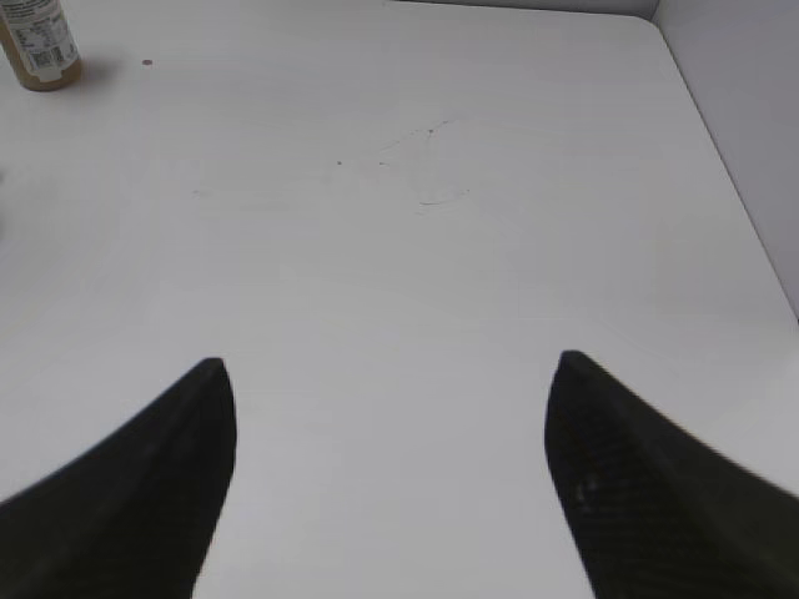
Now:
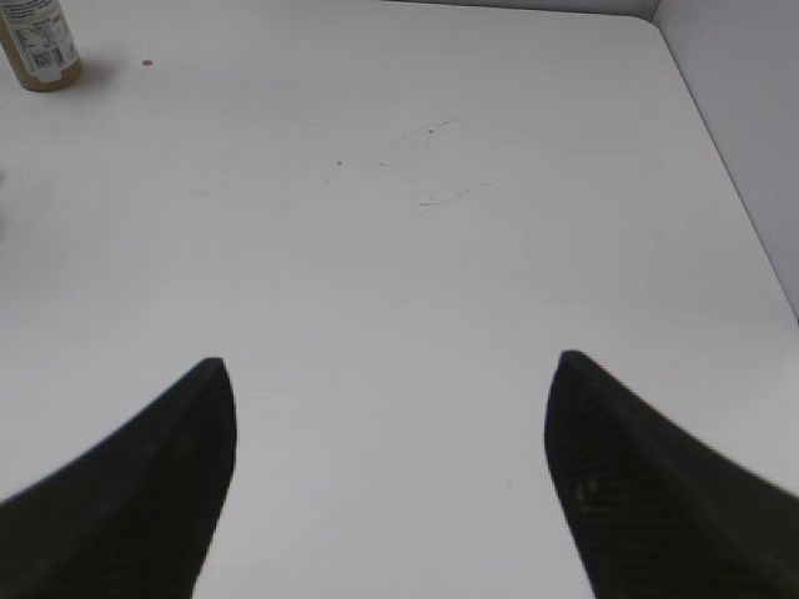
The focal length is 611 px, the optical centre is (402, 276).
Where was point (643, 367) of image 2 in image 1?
[642, 367]
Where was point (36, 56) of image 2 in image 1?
[36, 56]
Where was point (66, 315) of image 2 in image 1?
[66, 315]
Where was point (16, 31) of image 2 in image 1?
[16, 31]
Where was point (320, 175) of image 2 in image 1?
[319, 175]
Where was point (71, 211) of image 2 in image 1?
[71, 211]
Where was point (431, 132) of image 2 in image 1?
[431, 132]
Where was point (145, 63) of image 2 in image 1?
[145, 62]
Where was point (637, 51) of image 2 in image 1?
[637, 51]
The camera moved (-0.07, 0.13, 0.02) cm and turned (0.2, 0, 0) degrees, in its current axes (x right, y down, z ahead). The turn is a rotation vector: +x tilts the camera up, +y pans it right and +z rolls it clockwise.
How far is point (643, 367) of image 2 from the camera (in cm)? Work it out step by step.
Match in image 1: (642, 367)
Lens distortion: small
Corrected for the turn = (642, 367) rotated by (-0.2, 0, 0) degrees = (642, 369)
Parallax in y = 369 − 367 = 2 px, too small to triangulate
Estimated depth ≈ 37.4 cm
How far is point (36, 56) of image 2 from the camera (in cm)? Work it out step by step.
Match in image 1: (36, 56)
Lens distortion: small
Corrected for the turn = (36, 56) rotated by (-0.2, 0, 0) degrees = (36, 58)
Parallax in y = 58 − 56 = 2 px, too small to triangulate
Estimated depth ≈ 48.6 cm
